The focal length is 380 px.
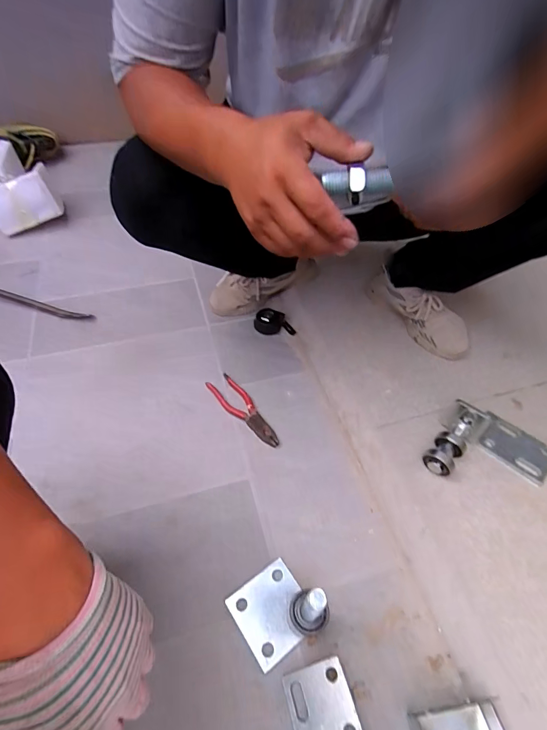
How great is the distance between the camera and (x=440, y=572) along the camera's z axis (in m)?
0.558

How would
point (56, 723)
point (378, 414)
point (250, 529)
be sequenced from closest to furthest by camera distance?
point (56, 723) < point (250, 529) < point (378, 414)

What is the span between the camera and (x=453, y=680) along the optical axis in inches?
19.18

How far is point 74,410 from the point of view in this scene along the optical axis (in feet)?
2.415

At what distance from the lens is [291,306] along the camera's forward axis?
92.8cm

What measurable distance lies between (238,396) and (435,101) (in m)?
0.557

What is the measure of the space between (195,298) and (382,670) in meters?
0.771

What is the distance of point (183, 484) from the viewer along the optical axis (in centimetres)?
64.8

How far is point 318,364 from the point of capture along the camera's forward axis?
0.824m

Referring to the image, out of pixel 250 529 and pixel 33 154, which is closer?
pixel 250 529

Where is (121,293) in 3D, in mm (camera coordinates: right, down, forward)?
(-384, -181, 955)

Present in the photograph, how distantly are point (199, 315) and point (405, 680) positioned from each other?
2.433 ft

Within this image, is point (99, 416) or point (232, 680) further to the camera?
point (99, 416)

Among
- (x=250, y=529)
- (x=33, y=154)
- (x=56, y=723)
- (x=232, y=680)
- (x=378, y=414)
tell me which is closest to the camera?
(x=56, y=723)

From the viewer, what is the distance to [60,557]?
0.232m

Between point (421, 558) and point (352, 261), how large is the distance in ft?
2.094

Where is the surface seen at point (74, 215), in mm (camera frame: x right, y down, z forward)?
(-596, -445, 1128)

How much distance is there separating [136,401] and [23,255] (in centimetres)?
61.2

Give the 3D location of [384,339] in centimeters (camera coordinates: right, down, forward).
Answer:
(25.1, -5.8, 85.1)

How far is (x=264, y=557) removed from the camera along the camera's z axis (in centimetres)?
58.1

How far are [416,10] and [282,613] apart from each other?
72.3cm

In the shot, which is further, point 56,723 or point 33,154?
point 33,154

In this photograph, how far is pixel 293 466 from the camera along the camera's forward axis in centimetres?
67.4
